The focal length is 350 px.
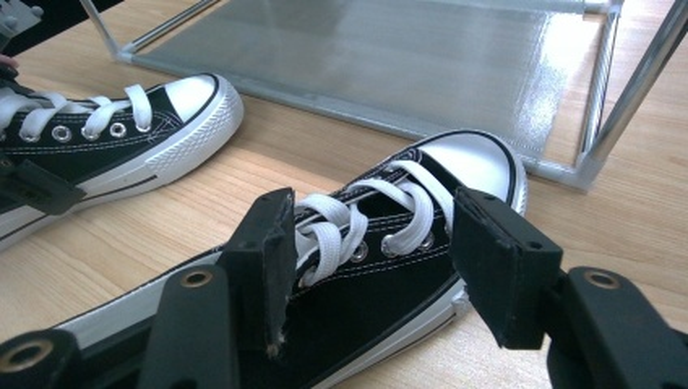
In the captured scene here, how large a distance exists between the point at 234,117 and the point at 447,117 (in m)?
0.17

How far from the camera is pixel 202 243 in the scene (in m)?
0.23

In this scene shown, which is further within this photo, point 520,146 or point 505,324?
point 520,146

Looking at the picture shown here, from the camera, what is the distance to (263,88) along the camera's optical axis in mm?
331

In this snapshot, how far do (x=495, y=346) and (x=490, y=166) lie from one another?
93 millimetres

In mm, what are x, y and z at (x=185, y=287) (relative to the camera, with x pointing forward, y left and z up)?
(65, 29, -17)

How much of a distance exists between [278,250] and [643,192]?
0.25 meters

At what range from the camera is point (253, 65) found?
1.197 feet

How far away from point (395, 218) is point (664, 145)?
224 millimetres

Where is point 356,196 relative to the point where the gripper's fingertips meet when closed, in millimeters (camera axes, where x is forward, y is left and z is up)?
(48, 3, 5)

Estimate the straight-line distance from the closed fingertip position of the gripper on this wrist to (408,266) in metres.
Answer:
0.06

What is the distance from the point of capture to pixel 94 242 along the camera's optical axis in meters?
0.24

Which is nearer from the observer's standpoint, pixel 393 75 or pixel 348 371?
pixel 348 371

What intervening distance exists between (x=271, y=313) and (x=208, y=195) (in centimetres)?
20.5

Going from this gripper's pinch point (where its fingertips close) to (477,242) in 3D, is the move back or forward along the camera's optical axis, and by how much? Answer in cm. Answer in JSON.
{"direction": "back", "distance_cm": 2.6}

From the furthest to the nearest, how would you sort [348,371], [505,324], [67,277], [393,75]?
[393,75] → [67,277] → [348,371] → [505,324]

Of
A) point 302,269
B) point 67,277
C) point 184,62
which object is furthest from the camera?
point 184,62

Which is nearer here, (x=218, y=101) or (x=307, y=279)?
(x=307, y=279)

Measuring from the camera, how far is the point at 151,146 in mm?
250

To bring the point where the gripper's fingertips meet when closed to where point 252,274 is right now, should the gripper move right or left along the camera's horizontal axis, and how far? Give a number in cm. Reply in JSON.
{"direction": "left", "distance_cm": 2.7}

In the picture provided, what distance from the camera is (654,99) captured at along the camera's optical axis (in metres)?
0.28

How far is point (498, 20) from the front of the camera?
37.1 centimetres

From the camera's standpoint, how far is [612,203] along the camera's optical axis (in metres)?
0.22

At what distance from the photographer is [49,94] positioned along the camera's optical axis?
0.806ft

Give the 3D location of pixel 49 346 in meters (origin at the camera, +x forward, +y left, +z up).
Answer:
(0.054, 0.045, -0.023)

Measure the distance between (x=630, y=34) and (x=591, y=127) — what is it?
0.16 metres

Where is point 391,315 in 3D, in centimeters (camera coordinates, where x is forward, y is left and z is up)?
(15.6, -2.1, -5.4)
